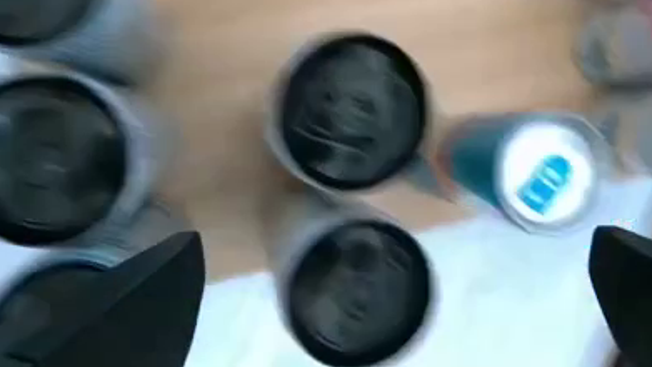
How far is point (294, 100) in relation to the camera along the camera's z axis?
0.603 ft

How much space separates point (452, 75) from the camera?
0.350m

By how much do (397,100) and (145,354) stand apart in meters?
0.130

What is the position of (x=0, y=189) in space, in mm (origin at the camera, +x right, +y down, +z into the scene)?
(-102, 2, 172)

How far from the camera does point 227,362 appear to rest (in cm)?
38.8

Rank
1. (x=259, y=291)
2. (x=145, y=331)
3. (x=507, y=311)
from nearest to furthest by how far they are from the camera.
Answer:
(x=145, y=331), (x=259, y=291), (x=507, y=311)

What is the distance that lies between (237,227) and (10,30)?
0.188m

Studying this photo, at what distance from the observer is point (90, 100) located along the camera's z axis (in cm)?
17.0

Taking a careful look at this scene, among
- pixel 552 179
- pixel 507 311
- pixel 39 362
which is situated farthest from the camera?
pixel 507 311

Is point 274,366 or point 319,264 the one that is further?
point 274,366

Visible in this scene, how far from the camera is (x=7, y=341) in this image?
0.208 feet

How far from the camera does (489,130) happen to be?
24.7 cm

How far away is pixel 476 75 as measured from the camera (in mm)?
353

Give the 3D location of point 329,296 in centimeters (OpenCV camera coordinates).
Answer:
(0.1, 4.0, 19.3)

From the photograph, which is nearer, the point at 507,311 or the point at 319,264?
the point at 319,264

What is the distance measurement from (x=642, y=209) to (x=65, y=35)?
43.9 centimetres

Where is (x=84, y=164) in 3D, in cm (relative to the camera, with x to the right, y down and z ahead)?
(-7.6, -0.6, 17.3)

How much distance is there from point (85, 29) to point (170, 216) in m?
0.145

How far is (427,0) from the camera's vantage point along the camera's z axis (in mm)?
343

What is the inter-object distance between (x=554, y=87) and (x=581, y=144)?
0.504ft

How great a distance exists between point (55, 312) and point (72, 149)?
114 mm

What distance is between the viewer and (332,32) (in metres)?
0.334

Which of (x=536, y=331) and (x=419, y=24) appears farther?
(x=536, y=331)
